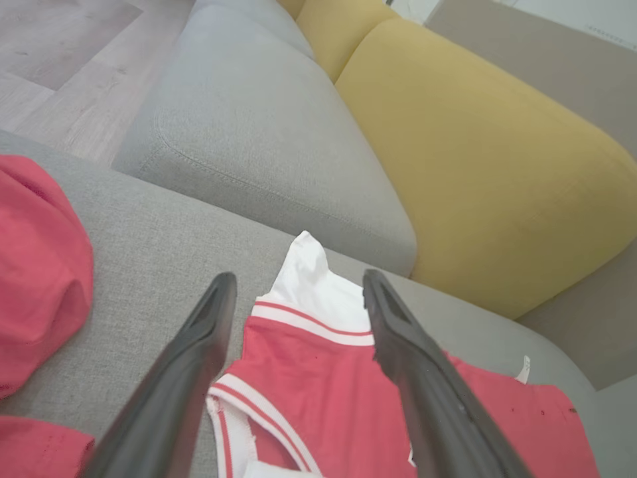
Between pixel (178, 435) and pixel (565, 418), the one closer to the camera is pixel (178, 435).
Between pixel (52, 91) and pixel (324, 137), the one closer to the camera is pixel (324, 137).
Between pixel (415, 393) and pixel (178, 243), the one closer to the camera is pixel (415, 393).
